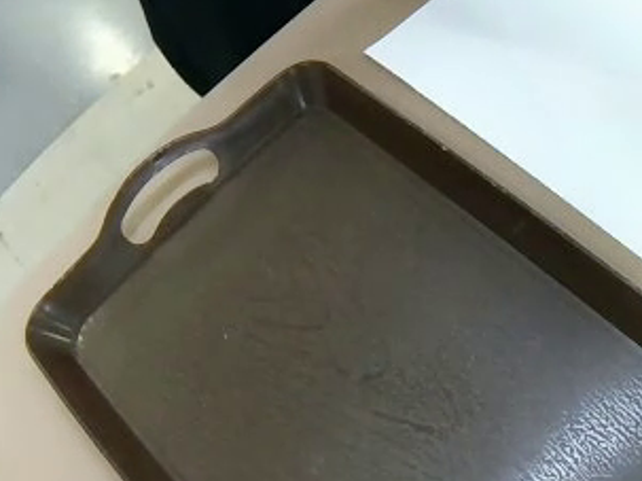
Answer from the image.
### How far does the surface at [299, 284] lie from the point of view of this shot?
49.6 cm

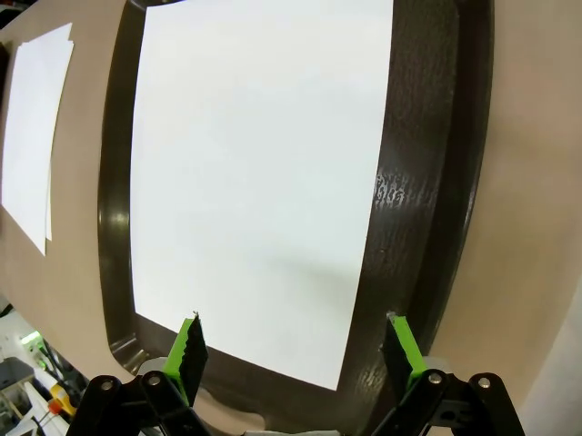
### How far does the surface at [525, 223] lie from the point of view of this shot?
16.9 cm

